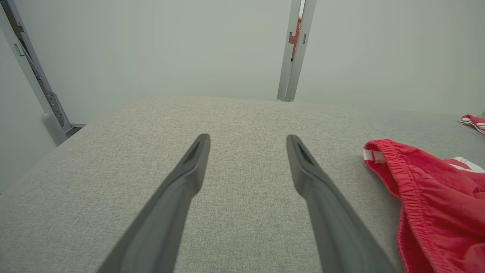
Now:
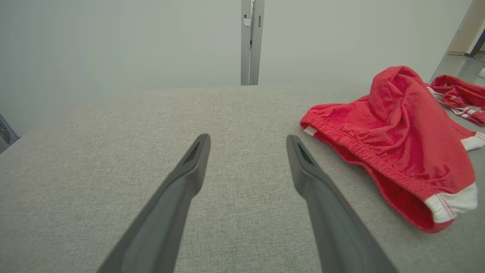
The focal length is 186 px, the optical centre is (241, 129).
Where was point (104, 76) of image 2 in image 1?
[151, 79]
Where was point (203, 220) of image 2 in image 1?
[252, 236]
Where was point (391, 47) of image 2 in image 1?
[441, 75]
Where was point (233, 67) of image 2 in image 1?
[272, 81]
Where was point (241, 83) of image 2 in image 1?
[277, 99]
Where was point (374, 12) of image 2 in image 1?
[425, 37]
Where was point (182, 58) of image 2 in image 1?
[225, 69]
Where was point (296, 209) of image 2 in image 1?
hidden
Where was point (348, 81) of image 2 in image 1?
[390, 106]
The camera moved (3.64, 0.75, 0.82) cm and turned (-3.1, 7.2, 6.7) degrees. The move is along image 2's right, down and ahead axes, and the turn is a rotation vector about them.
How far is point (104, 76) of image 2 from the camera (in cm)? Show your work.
Same point in image 1: (151, 79)
Lens distortion: small
Without the rotation = (151, 79) rotated by (3.1, -7.2, -6.7) degrees = (112, 77)
Parallax in x = 112 - 104 = 8 px, too small to triangulate
Estimated depth ≈ 68.1 cm
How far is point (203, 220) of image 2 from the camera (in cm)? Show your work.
Same point in image 1: (252, 236)
Lens distortion: small
Without the rotation = (252, 236) rotated by (3.1, -7.2, -6.7) degrees = (240, 222)
Parallax in x = 240 - 203 = 37 px
Pixels from centre = 240 - 241 = -1 px
Depth = (focal length · move right - pixels from centre · move ahead) / parallax = (186 · 3.64 - (-1) · 0.82) / 37 = (677.04 - (-0.82)) / 37 = 677.86 / 37 = 18.3 cm
